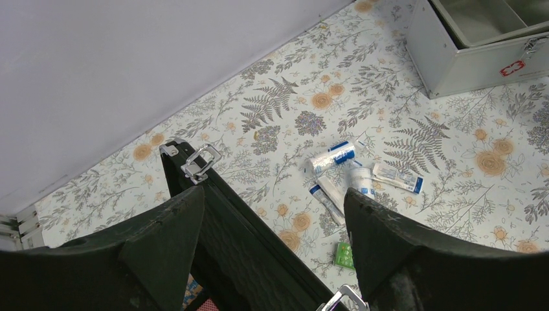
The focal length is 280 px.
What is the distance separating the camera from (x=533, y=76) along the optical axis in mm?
512

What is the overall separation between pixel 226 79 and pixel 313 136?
0.816 feet

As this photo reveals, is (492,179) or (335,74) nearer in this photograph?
(492,179)

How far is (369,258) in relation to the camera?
4.15 inches

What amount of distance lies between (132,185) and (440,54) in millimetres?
615

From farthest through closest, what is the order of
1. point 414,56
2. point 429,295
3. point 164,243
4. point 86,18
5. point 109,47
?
point 414,56 → point 109,47 → point 86,18 → point 164,243 → point 429,295

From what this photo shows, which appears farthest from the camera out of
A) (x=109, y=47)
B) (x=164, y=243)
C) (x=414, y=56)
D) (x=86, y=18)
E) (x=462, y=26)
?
(x=414, y=56)

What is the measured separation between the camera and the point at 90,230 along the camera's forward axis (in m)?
0.521

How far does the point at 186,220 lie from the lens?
0.119 metres

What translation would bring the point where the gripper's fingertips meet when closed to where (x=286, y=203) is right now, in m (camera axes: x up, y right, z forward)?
(-0.060, 0.021, 0.338)

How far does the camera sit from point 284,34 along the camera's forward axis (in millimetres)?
645

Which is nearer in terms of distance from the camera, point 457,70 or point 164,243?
point 164,243

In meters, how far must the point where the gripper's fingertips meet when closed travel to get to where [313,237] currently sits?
0.332

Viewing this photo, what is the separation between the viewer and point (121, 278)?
7.1 cm

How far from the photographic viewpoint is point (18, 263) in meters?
0.044

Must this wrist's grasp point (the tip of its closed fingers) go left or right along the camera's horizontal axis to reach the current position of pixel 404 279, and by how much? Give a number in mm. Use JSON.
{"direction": "right", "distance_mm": 38}

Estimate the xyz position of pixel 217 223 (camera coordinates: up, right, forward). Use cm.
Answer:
(-7.4, -6.7, 31.7)

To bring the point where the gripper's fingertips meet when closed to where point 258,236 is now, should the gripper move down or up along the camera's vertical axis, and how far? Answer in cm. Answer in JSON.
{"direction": "down", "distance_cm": 5.1}

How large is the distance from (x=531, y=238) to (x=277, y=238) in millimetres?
413

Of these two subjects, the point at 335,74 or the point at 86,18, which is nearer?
the point at 86,18

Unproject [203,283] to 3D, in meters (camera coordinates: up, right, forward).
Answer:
(-0.187, -0.108, 0.414)

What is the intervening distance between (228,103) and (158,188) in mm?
226

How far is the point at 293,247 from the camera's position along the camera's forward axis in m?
0.454

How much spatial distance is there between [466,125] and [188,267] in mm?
550

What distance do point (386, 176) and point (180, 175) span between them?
0.334m

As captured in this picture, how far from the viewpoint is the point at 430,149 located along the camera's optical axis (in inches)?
19.32

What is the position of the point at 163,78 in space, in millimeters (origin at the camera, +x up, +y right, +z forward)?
(158, -221, 545)
